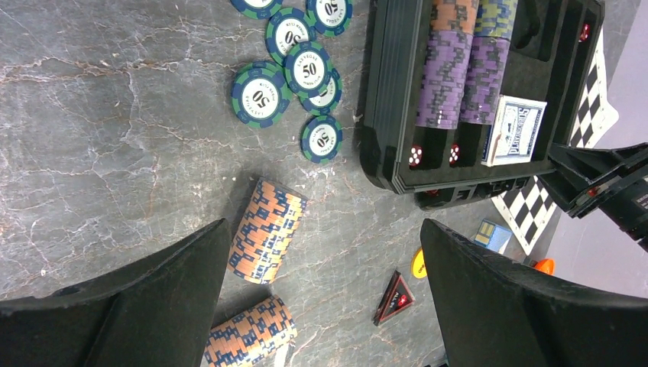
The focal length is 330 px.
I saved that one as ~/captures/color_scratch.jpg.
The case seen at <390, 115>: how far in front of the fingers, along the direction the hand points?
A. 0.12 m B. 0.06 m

A. 0.12 m

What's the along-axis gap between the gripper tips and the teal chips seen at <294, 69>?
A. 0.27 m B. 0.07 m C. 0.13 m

C. 0.13 m

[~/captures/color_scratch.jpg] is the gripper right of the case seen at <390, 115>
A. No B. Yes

A. No

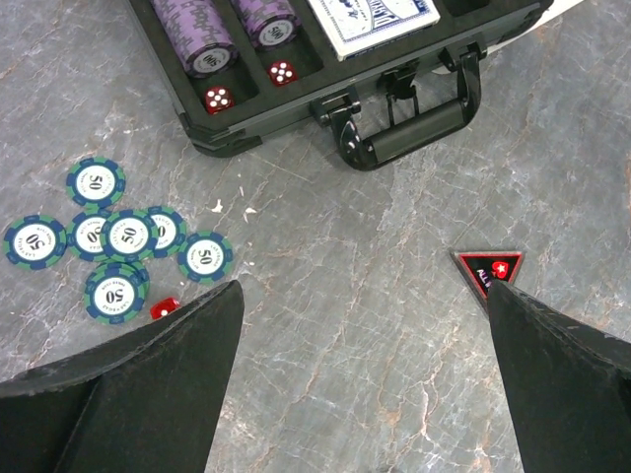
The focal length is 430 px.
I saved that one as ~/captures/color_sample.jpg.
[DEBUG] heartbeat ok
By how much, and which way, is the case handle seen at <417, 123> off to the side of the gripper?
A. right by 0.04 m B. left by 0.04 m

A. right by 0.04 m

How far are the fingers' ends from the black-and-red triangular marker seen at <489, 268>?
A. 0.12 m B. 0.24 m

B. 0.24 m

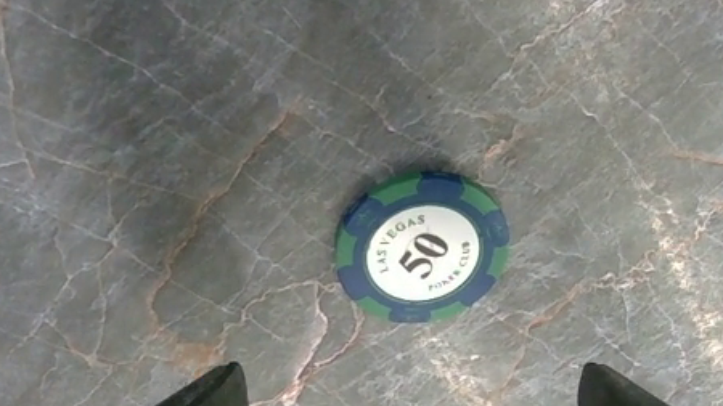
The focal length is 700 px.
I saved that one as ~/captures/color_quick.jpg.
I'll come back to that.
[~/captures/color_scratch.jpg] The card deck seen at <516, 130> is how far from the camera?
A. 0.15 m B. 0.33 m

B. 0.33 m

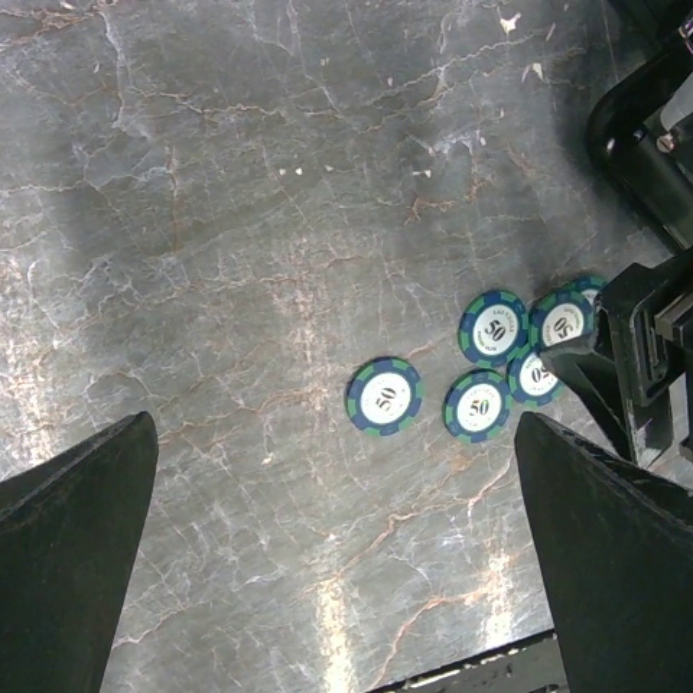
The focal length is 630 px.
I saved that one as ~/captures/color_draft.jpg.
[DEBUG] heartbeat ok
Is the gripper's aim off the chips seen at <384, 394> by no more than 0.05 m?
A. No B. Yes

A. No

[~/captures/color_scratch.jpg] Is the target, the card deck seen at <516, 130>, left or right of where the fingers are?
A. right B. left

A. right

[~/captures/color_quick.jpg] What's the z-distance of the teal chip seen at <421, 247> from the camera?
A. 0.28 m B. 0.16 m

B. 0.16 m

